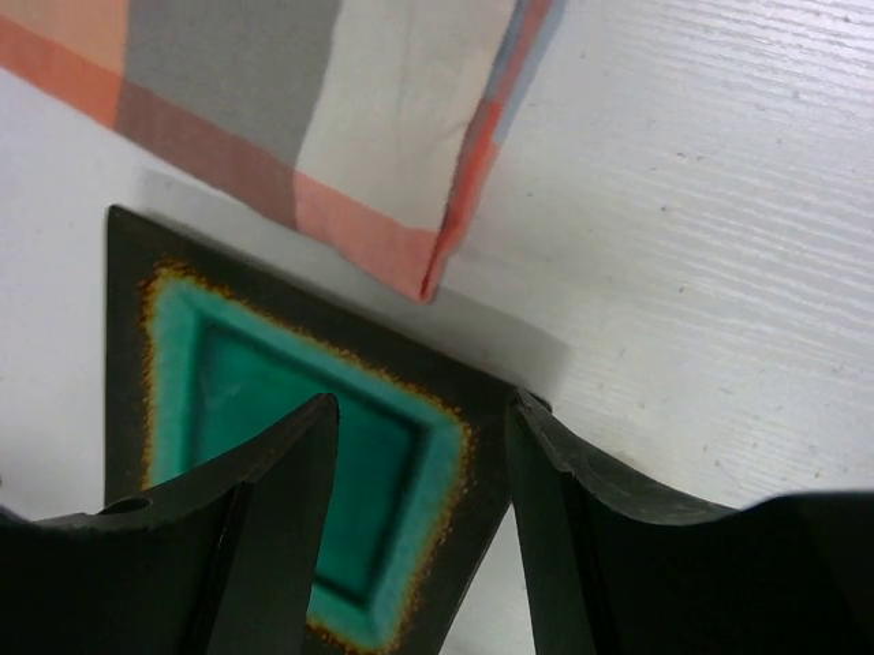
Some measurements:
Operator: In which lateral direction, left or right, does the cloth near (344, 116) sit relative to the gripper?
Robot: That's left.
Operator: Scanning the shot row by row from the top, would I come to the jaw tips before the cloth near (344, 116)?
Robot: No.
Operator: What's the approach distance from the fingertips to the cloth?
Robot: About 105 mm.
